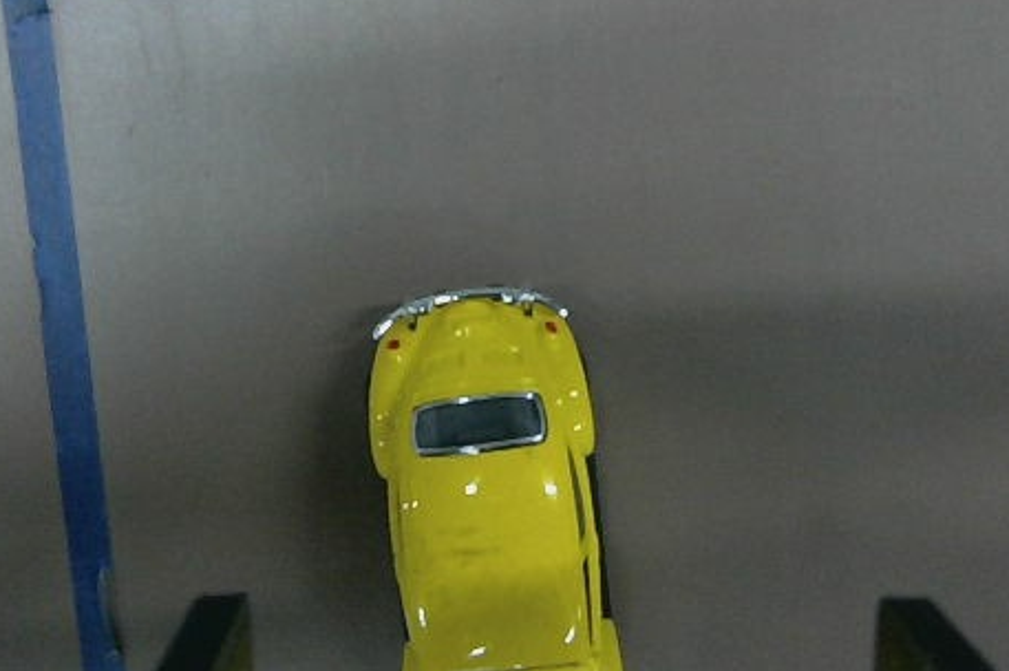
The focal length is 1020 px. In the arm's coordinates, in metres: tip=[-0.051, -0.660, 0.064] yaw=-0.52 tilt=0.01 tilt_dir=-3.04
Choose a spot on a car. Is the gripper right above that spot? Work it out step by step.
Car: at (480, 400)
Where the gripper would land: (541, 535)
Error right in the image ≈ -0.012 m
Error up in the image ≈ 0.025 m
Image right, in the arm's axes = (cos(yaw), sin(yaw)) = (cos(-0.52), sin(-0.52)) = (0.868, -0.497)
Image up, in the arm's axes = (-sin(yaw), cos(yaw)) = (0.497, 0.868)
Move = error right × image right + error up × image up = -0.012 × (0.868, -0.497) + 0.025 × (0.497, 0.868) = (0.002, 0.028) m
Target = tip + move = (-0.051, -0.660) + (0.002, 0.028) = (-0.049, -0.632) m
Length of the move = √(0.002² + 0.028²) = 0.028 m
Lined up (within 0.02 m)? 0.028 ≥ 0.02, so no
